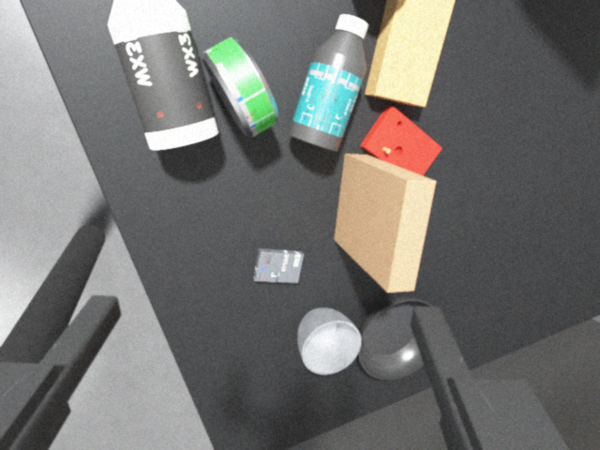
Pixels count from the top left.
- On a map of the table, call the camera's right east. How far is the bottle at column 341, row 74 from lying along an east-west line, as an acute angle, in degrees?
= 71
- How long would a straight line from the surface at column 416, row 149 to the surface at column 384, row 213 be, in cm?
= 14.1
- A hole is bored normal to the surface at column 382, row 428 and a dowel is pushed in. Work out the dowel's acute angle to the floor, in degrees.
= 0
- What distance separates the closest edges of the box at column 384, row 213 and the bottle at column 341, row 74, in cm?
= 2.5
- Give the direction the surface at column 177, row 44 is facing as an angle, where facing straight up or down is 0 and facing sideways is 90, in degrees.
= 33
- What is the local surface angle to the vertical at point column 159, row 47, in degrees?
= 85
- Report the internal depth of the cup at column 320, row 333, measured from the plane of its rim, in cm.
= 4.9
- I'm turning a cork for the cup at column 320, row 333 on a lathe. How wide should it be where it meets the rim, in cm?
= 7.3
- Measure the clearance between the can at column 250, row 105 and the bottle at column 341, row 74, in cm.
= 2.3
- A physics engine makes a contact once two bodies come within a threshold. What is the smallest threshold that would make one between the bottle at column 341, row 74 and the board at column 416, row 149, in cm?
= 4.2
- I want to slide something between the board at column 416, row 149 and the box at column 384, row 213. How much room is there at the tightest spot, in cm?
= 0.4
